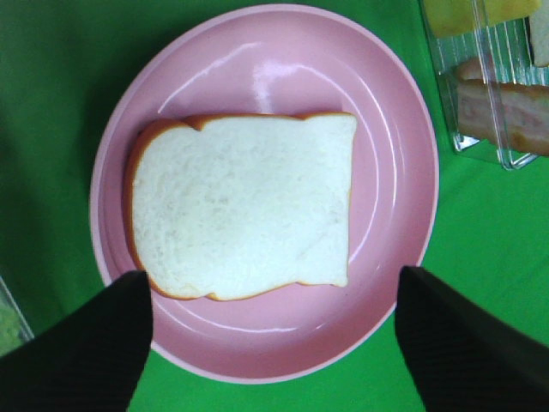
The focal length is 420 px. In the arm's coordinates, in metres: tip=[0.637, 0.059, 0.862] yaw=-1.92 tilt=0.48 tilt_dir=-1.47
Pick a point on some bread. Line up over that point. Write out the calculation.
Bread: pixel (237, 197)
Where the gripper would land: (180, 218)
Gap right in the picture ≈ 0.030 m
Gap up in the picture ≈ 0.009 m
Picture right, in the arm's axes = (cos(yaw), sin(yaw)) = (cos(-1.92), sin(-1.92)) = (-0.342, -0.940)
Picture up, in the arm's axes = (-sin(yaw), cos(yaw)) = (0.940, -0.342)
Move = gap right × picture right + gap up × picture up = 0.030 × (-0.342, -0.940) + 0.009 × (0.940, -0.342) = (-0.002, -0.031) m
Target = tip + move = (0.637, 0.059) + (-0.002, -0.031) = (0.635, 0.028) m
Length of the move = √((-0.002)² + (-0.031)²) = 0.031 m
Lined up to begin with (within 0.02 m)? 0.031 ≥ 0.02, so no
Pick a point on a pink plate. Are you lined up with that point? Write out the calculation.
Pink plate: pixel (288, 59)
Where the gripper would land: (180, 218)
Gap right in the picture ≈ 0.066 m
Gap up in the picture ≈ 0.084 m
Picture right, in the arm's axes = (cos(yaw), sin(yaw)) = (cos(-1.92), sin(-1.92)) = (-0.342, -0.940)
Picture up, in the arm's axes = (-sin(yaw), cos(yaw)) = (0.940, -0.342)
Move = gap right × picture right + gap up × picture up = 0.066 × (-0.342, -0.940) + 0.084 × (0.940, -0.342) = (0.056, -0.091) m
Target = tip + move = (0.637, 0.059) + (0.056, -0.091) = (0.693, -0.032) m
Length of the move = √(0.056² + (-0.091)²) = 0.107 m
Lined up (within 0.02 m)? 0.107 ≥ 0.02, so no
